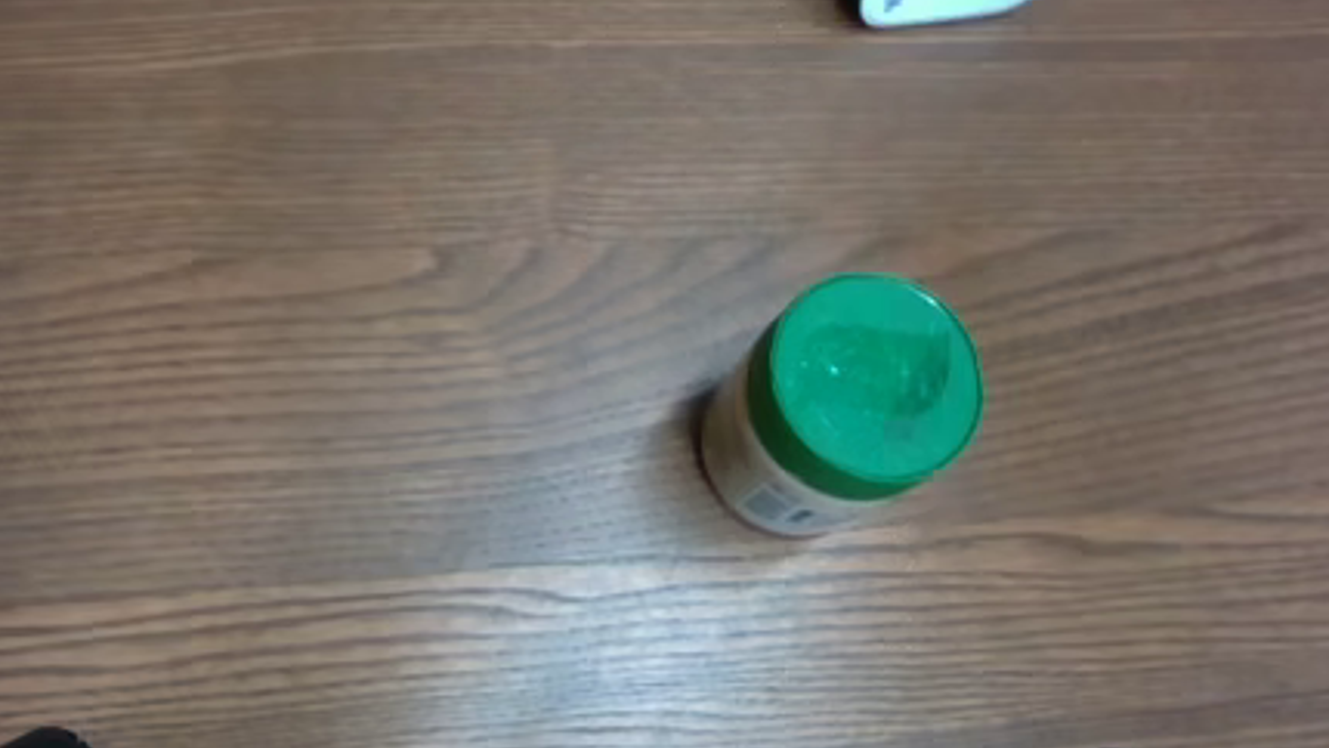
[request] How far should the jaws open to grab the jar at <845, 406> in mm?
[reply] 60 millimetres
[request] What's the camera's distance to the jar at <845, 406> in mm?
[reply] 286 millimetres
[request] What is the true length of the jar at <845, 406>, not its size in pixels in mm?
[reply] 96 millimetres
